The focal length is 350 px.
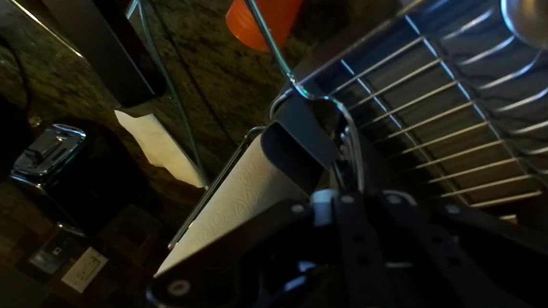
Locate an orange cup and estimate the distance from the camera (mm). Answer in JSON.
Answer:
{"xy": [274, 8], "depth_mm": 377}

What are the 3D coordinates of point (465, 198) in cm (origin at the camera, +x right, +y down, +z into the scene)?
(26.3, 6.1, 47.9)

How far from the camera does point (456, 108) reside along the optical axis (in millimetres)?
387

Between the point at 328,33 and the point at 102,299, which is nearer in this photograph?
the point at 328,33

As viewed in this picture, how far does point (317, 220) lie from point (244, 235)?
29mm

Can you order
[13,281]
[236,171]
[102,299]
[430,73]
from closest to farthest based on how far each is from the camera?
[430,73] → [236,171] → [13,281] → [102,299]

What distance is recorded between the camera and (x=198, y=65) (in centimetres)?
57.5

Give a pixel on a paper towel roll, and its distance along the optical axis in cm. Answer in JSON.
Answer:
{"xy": [235, 205], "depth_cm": 51.4}

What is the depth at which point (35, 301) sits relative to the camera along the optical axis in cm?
107.6

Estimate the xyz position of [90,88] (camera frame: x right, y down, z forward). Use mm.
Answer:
(-390, -139, 761)

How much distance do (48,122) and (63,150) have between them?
0.220 metres

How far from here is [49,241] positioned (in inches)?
43.79

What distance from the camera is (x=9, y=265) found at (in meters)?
1.055

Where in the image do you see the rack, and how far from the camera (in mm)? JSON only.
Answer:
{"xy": [436, 90], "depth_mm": 382}

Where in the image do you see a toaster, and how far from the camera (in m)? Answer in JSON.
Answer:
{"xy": [49, 152], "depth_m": 0.805}

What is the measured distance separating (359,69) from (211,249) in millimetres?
350

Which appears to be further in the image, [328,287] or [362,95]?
[362,95]

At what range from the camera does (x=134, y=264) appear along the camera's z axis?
4.057 ft

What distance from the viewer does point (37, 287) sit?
1.082 meters

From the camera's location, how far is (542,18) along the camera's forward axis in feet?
0.831

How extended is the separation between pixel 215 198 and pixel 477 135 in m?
0.360
